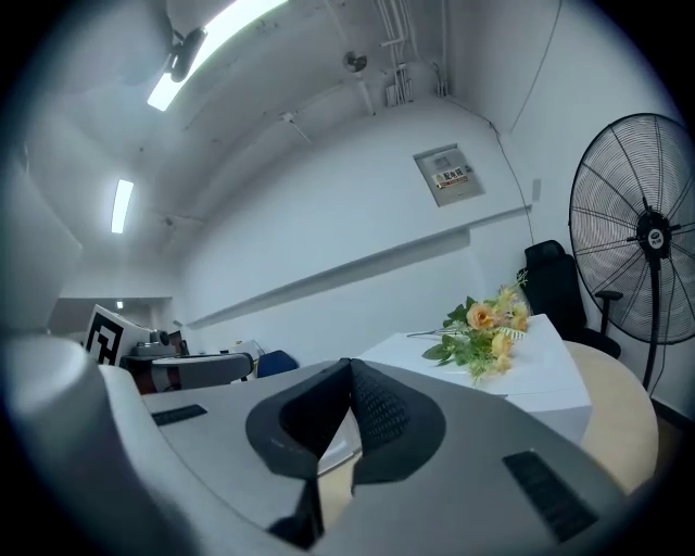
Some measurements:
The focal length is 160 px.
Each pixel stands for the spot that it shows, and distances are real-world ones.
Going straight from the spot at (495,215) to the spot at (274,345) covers 2.61 m.
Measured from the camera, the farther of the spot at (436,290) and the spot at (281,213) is the spot at (281,213).
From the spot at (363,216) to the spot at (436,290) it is 0.88 m.
